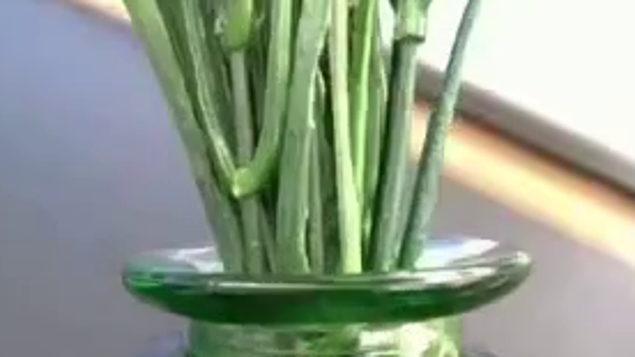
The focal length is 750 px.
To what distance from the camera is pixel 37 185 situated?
1.015 feet

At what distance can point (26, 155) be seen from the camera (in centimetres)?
32.0

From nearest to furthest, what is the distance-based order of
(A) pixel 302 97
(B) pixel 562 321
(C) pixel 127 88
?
(A) pixel 302 97 < (B) pixel 562 321 < (C) pixel 127 88

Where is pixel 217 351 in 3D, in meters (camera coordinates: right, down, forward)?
(-0.011, 0.019, 0.082)

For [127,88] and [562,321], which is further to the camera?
[127,88]

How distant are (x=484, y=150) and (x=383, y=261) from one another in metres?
0.258

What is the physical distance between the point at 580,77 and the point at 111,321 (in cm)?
24.3

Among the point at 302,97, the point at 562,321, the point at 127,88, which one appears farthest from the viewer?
the point at 127,88

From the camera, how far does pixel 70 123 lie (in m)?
0.335

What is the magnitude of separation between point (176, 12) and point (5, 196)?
9.74 inches

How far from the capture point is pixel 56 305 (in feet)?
0.889

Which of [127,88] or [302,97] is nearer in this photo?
[302,97]

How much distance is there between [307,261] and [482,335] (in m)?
0.207

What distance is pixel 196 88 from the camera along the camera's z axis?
0.085 metres

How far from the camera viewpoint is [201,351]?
0.272 ft

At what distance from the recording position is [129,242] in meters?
0.293

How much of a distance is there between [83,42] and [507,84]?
0.204 m

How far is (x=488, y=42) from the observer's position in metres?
0.379

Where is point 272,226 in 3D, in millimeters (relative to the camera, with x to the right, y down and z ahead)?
(-5, 6, 85)

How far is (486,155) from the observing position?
1.097 feet

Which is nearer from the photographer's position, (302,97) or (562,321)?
(302,97)

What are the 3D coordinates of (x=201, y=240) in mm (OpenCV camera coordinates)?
(-46, 25, 298)
